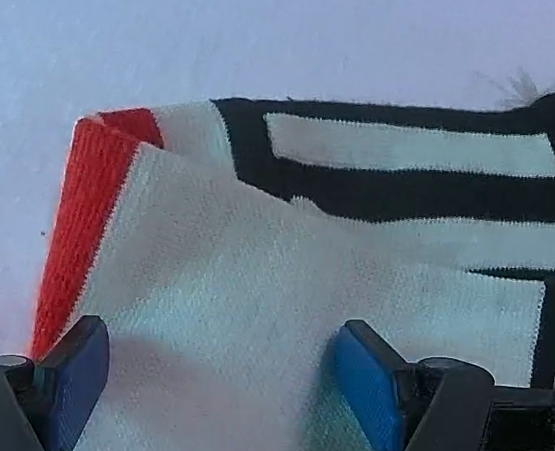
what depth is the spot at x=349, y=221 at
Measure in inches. 7.3in
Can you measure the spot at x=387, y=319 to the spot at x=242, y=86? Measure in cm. 10.6cm
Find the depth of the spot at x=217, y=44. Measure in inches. 9.5in
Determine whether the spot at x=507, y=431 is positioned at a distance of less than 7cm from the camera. Nope
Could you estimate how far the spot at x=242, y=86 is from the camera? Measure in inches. 8.9in
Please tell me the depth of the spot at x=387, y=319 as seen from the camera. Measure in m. 0.161m
